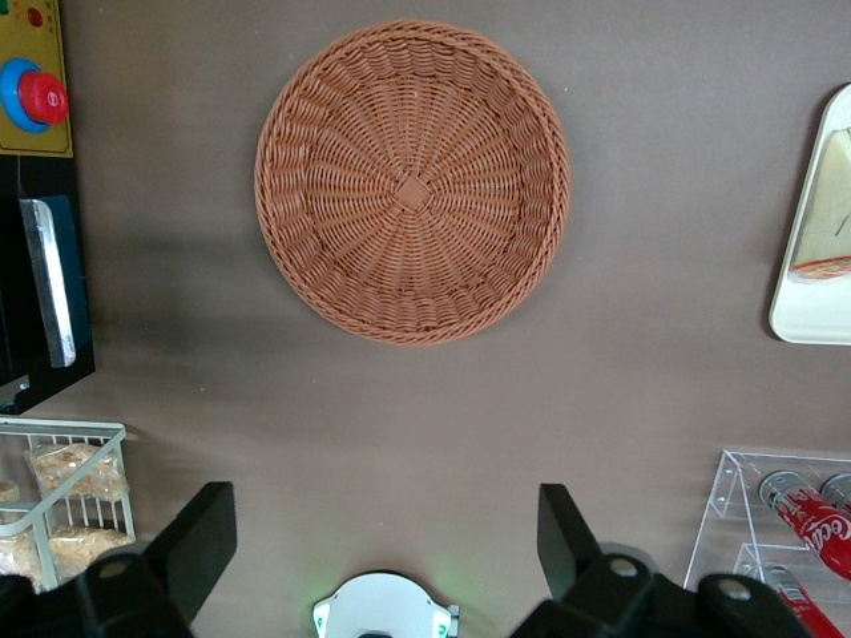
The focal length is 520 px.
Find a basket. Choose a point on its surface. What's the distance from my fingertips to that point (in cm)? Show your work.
Where the fingertips would meet: at (390, 491), depth ≈ 16.3 cm
Basket: at (412, 172), depth ≈ 51.3 cm
Ahead = object depth - fingertip depth = 51.3 - 16.3 = 35.0 cm
Right of the fingertips ≈ -0.4 cm
Down from the fingertips ≈ -20.6 cm
Total distance = √(ahead² + right² + down²) = √(35.0² + (-0.4)² + (-20.6)²) = 40.6 cm
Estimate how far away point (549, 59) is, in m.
0.49
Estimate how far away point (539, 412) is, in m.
0.61
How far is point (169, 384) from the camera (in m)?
0.61
